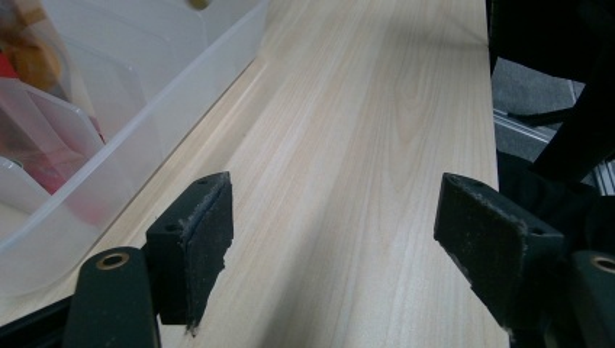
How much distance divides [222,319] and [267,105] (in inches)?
5.42

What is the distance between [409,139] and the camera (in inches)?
8.75

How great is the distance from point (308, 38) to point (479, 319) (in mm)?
239

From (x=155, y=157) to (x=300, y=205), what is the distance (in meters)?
0.080

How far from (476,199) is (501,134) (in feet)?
4.182

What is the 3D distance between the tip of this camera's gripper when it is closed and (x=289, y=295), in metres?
0.064

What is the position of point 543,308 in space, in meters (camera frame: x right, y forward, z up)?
(0.052, 0.069, -0.030)

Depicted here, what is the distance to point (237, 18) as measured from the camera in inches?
9.29

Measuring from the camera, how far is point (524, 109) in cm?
125.3

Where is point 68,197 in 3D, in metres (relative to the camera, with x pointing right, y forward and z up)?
(-0.081, 0.106, -0.008)

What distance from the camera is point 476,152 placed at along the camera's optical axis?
226mm

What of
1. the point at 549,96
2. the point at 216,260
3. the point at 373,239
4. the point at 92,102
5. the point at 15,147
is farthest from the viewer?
the point at 549,96

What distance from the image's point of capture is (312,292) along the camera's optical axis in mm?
151

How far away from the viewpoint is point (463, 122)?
244mm

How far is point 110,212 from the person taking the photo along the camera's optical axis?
0.464 feet

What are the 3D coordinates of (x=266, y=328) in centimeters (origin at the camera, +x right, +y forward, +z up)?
(-1.8, 13.9, -6.8)

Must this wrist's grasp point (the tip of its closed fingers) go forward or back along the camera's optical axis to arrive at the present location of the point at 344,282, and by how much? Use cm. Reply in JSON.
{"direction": "forward", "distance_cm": 4.3}

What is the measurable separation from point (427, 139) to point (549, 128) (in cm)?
130.7

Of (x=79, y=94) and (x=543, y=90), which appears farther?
(x=543, y=90)

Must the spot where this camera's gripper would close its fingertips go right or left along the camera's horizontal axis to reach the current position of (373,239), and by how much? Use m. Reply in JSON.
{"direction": "right", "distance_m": 0.026}

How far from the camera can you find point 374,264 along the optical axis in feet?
0.540

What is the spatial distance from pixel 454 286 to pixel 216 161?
0.484 ft

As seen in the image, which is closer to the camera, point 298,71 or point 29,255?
point 29,255

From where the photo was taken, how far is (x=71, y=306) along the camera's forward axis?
0.053 m

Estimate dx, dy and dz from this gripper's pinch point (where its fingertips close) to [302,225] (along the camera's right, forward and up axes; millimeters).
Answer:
(-12, 57, -20)

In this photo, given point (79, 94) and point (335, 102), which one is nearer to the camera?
point (79, 94)

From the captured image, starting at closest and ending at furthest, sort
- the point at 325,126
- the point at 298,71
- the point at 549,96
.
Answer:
the point at 325,126, the point at 298,71, the point at 549,96
